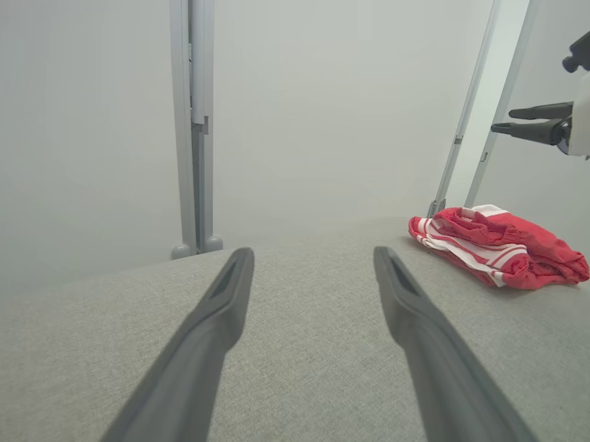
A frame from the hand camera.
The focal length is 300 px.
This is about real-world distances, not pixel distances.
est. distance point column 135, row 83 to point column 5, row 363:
17 in.
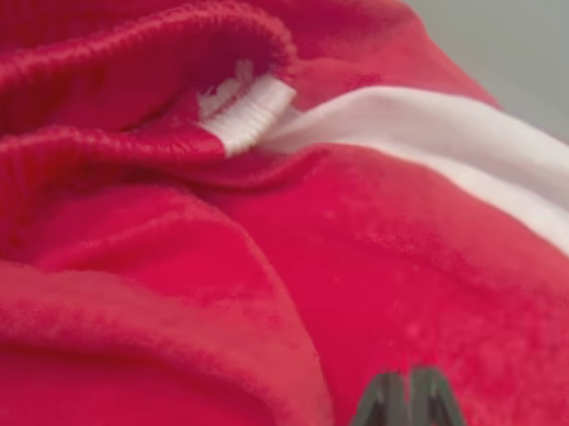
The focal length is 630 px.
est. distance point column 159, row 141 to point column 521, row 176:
3 in.
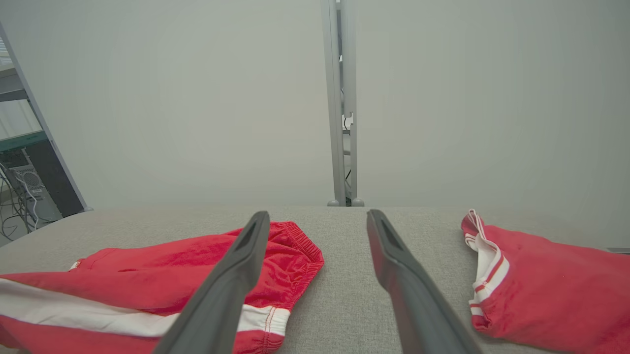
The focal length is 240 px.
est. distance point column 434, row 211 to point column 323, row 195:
15 in.
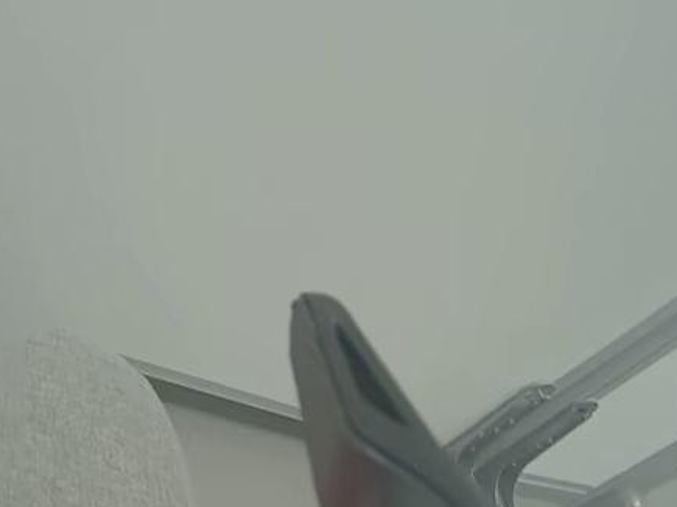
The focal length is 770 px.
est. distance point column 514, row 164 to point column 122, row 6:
15 in.
